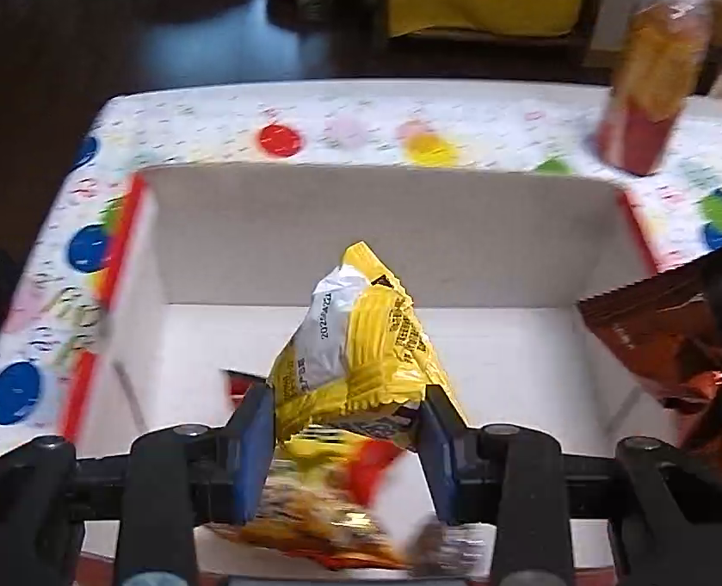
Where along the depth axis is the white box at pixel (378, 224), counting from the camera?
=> 373 millimeters
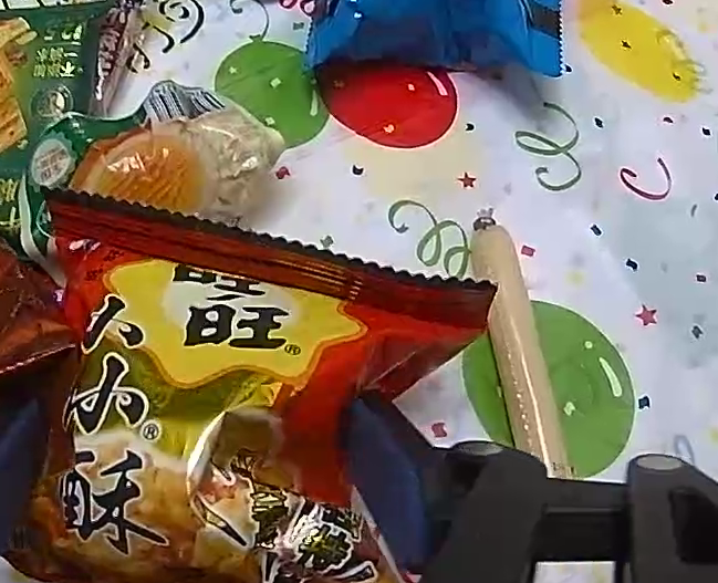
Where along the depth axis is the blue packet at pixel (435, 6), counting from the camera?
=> 235 millimeters
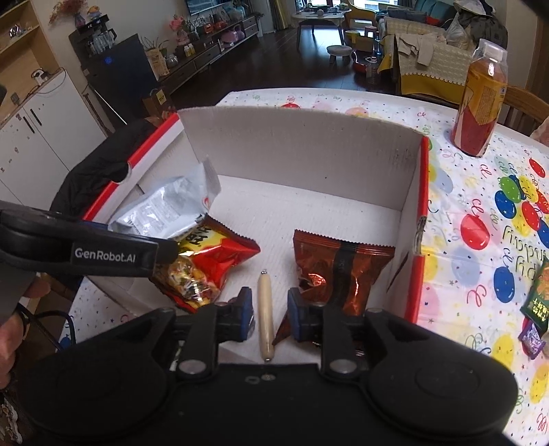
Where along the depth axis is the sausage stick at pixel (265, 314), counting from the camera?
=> 225 millimeters
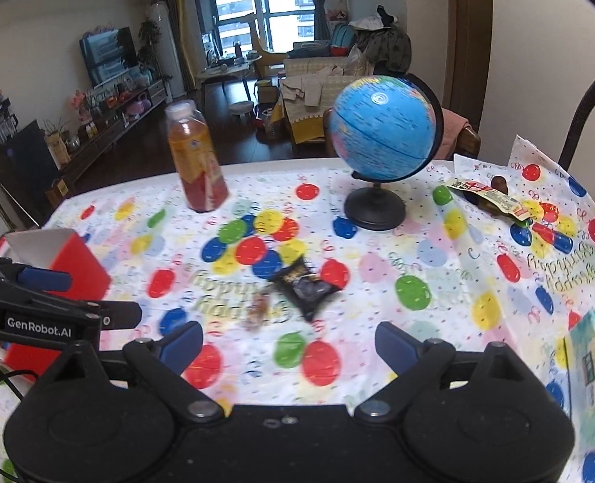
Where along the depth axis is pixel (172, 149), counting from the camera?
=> 411 millimeters
